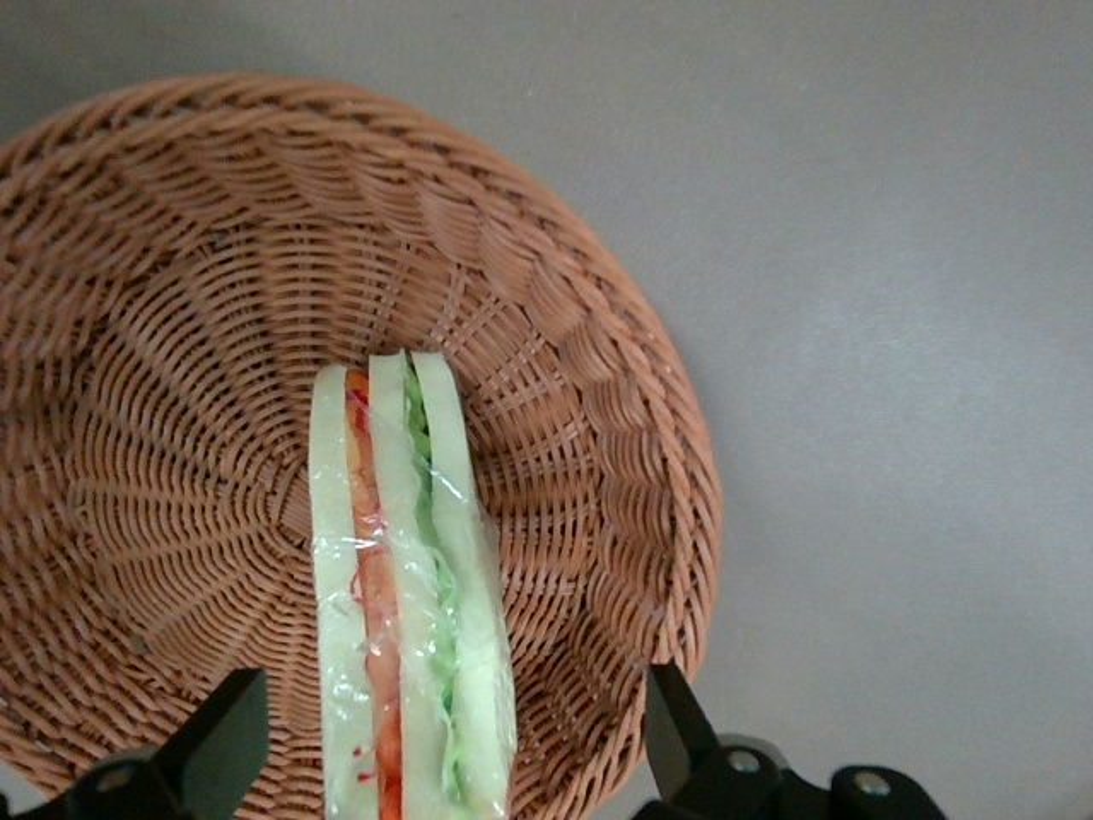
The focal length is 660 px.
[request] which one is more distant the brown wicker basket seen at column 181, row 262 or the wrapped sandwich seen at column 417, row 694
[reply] brown wicker basket
